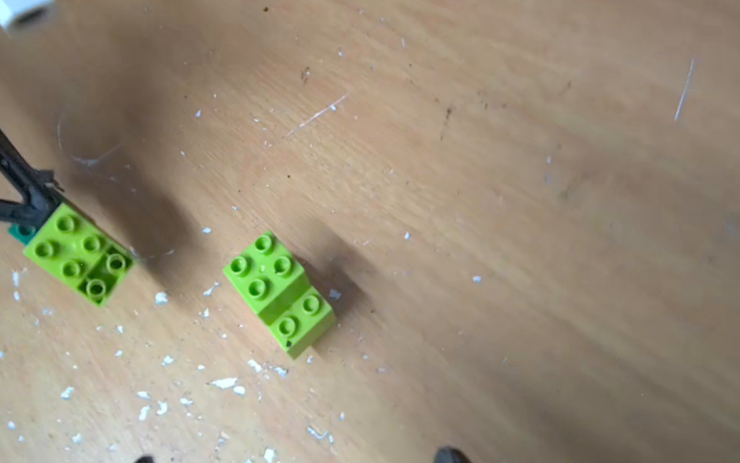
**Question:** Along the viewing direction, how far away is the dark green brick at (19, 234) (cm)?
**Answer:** 19.4 centimetres

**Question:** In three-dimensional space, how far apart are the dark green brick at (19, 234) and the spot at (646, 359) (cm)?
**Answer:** 32.9 centimetres

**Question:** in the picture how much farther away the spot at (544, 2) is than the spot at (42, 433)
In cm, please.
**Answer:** 13.6 centimetres

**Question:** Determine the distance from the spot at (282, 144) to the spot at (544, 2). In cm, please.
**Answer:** 22.8 centimetres

